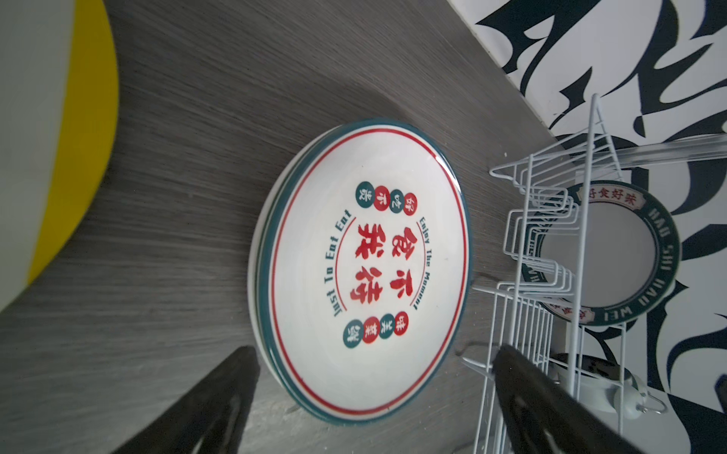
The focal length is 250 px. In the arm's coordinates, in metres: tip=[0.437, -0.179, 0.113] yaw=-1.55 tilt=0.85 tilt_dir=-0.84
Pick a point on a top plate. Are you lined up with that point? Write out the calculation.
Top plate: at (364, 263)
Where the gripper would land if lowered straight down: (294, 316)
Error right in the picture ≈ 0.058 m
Error up in the picture ≈ 0.023 m
Picture right, in the arm's axes = (cos(yaw), sin(yaw)) = (cos(-1.55), sin(-1.55)) = (0.021, -1.000)
Picture up, in the arm's axes = (-sin(yaw), cos(yaw)) = (1.000, 0.021)
Move = error right × picture right + error up × picture up = 0.058 × (0.021, -1.000) + 0.023 × (1.000, 0.021) = (0.024, -0.058) m
New position = tip + move = (0.437, -0.179) + (0.024, -0.058) = (0.461, -0.237) m
Length of the move = √(0.024² + (-0.058)²) = 0.063 m
Lined up (within 0.02 m)? 0.063 ≥ 0.02, so no
